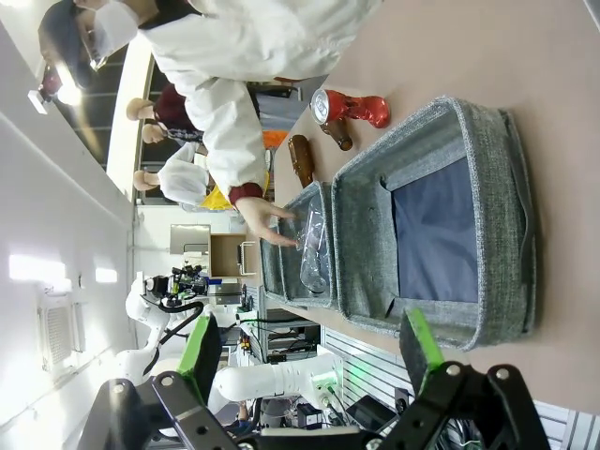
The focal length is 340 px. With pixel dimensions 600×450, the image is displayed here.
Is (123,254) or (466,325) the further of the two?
(123,254)

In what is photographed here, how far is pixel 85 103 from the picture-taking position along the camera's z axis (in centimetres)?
443.8

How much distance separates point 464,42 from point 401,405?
0.729m

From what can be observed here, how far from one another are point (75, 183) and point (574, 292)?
3.860 metres

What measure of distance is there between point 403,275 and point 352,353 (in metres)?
0.590

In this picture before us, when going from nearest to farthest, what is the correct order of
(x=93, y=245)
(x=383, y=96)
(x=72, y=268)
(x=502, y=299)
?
(x=502, y=299), (x=383, y=96), (x=72, y=268), (x=93, y=245)

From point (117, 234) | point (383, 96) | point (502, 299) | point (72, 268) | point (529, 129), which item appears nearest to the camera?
point (502, 299)

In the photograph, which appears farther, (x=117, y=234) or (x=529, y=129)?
(x=117, y=234)

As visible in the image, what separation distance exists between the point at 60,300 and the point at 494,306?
131.58 inches

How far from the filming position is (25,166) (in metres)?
2.002

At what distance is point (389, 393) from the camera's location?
771mm

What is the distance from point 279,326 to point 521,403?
2478mm

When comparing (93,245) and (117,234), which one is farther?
(117,234)

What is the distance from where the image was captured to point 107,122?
15.182 ft

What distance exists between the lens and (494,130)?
0.254 m

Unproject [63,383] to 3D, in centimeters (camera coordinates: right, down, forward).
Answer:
(-207.5, 133.3, 223.8)

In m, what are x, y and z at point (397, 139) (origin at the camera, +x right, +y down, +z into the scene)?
(0.106, -0.101, 0.354)

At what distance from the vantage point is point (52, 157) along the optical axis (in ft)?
8.137

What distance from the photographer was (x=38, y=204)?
224.2cm

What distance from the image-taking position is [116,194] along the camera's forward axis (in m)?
4.516

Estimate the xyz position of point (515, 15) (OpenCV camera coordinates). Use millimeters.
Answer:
(222, -224, 251)

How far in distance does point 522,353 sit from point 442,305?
12.5 centimetres

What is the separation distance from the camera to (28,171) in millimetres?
2051
